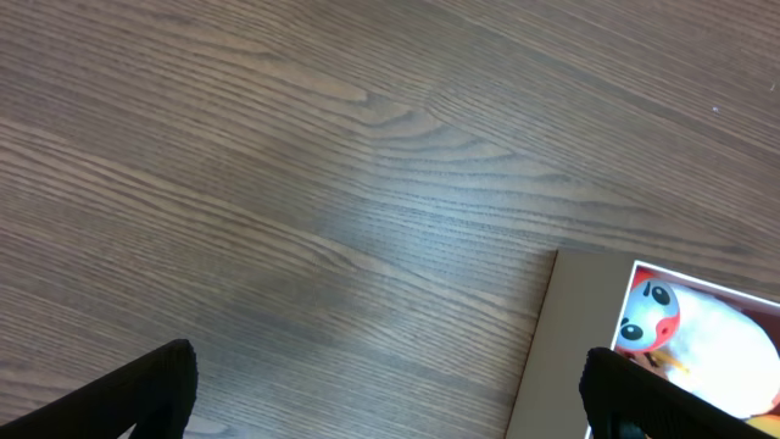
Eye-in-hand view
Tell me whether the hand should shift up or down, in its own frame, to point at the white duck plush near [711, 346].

Down.

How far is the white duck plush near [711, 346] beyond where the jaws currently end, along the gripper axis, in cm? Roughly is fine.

Around 15 cm.

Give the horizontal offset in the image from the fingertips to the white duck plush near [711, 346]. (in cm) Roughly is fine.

Right by 24 cm.

